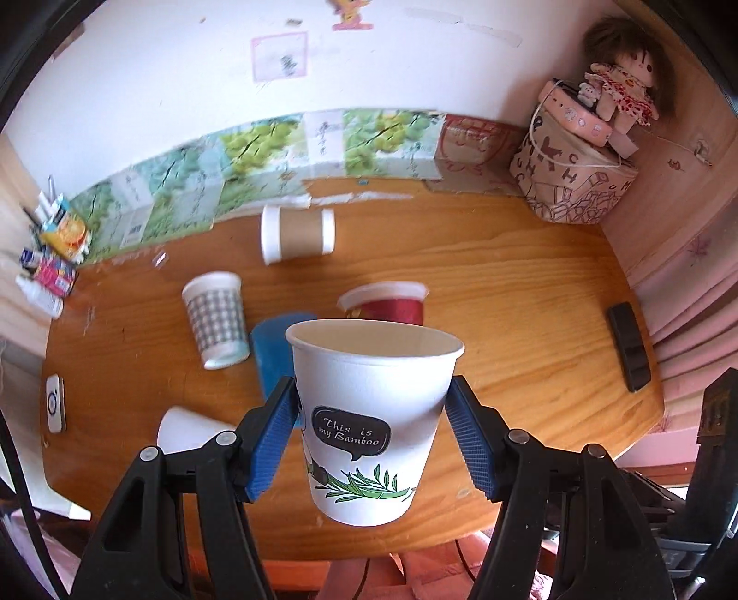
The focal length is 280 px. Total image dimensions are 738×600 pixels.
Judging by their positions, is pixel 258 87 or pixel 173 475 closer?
pixel 173 475

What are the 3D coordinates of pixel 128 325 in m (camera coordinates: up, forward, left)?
(-0.024, 0.299, 0.349)

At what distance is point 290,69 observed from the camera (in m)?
0.262

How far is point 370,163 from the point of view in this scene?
1.407 ft

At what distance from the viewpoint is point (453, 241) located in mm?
375

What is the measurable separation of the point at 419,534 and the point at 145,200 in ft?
2.193

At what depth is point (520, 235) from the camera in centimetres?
39.0

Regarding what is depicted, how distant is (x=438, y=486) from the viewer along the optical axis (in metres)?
0.250

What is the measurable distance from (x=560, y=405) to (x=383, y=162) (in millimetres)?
453

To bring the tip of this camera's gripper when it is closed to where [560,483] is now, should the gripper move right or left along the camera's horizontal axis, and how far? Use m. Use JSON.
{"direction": "right", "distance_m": 0.055}

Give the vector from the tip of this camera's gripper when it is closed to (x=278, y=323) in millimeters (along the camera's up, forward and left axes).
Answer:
(21, 120, 83)

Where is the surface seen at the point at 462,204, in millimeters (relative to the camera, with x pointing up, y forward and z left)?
(163, 407, -145)

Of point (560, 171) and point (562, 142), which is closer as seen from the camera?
point (562, 142)

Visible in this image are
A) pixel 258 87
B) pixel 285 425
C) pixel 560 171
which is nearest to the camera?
pixel 285 425

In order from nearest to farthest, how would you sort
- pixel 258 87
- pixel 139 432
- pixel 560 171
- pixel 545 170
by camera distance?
pixel 139 432 < pixel 258 87 < pixel 560 171 < pixel 545 170

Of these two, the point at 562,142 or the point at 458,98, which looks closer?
the point at 562,142

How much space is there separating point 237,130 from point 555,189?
49.8cm

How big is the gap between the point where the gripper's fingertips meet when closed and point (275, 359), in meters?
0.141

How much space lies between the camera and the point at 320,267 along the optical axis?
0.347 meters

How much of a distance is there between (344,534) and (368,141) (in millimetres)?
531

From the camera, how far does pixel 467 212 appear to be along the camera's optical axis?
0.400 m

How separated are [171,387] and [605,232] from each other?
779 mm

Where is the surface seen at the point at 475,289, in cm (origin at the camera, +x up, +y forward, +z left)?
(2.4, 34.5, -13.5)

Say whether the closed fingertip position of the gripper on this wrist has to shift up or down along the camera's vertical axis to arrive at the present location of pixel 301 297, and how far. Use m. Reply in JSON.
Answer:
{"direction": "up", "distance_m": 0.047}

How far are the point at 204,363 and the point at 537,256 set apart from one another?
1.525 ft

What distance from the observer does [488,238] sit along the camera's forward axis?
38.1cm

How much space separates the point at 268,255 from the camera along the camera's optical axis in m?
0.304
